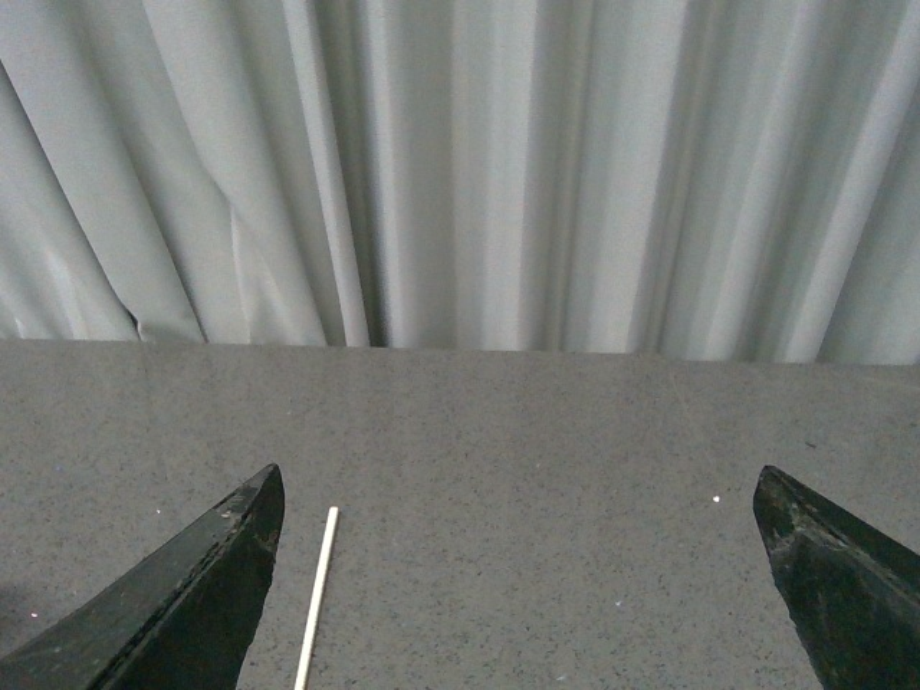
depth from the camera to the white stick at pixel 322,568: 420 mm.
